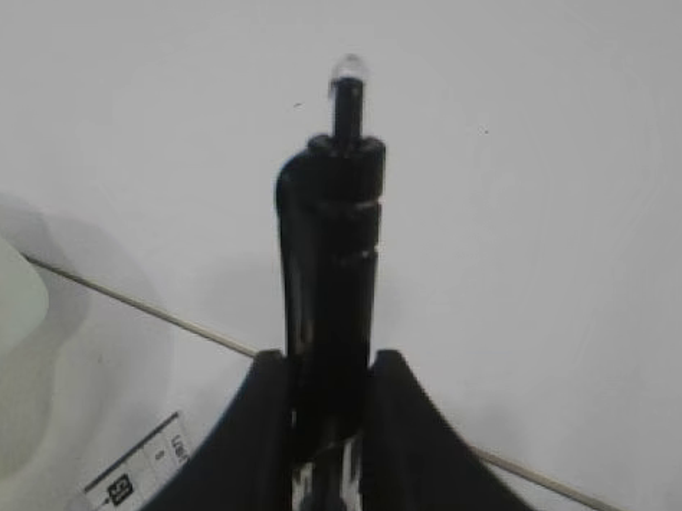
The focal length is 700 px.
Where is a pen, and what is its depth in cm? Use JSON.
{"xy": [330, 186], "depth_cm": 9.8}
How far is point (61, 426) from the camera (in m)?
0.300
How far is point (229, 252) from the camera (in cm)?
36.3
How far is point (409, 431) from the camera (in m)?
0.089
